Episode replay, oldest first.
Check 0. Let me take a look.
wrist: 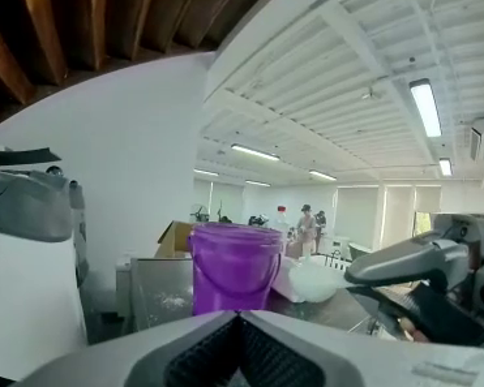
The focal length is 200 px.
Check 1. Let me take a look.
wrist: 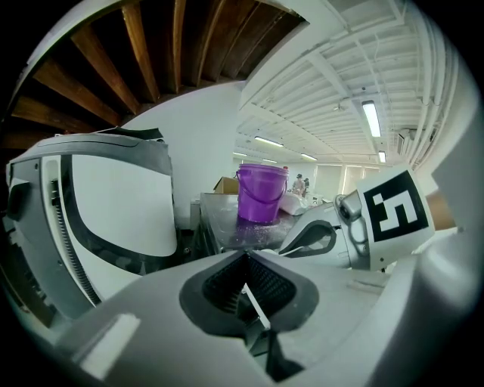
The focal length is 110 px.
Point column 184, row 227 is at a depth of 1.6 m.
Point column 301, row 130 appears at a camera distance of 2.9 m.
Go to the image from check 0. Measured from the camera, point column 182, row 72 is 1.6 m away.
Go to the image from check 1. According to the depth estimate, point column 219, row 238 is 0.2 m from the camera.
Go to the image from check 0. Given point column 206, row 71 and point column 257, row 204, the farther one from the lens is point column 257, row 204.
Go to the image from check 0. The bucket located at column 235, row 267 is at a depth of 0.3 m.
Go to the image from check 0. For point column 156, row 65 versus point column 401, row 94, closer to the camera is point column 156, row 65.
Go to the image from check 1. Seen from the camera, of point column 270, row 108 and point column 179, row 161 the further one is point column 270, row 108.
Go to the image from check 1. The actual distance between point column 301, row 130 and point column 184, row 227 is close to 3.8 m.
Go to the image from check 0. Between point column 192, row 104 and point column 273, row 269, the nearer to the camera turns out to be point column 273, row 269.
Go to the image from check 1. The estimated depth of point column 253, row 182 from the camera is 0.3 m.
